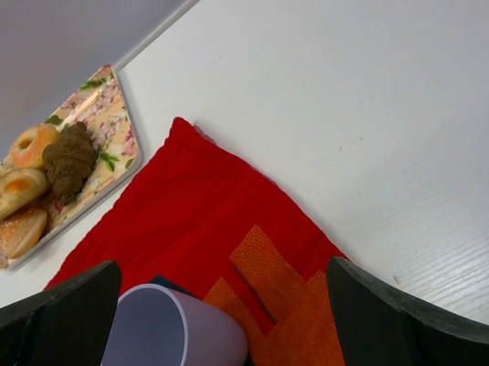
Query: check: width of the bread < 23 mm? Answer yes or no.
Result: no
Query: Along its longest axis, how long is the bread? Tell me briefly.
Result: I'd put the bread at 74 mm.
Query: Which is at less depth: the matte lilac cup or the bread? Tell me briefly.
Result: Looks like the matte lilac cup.
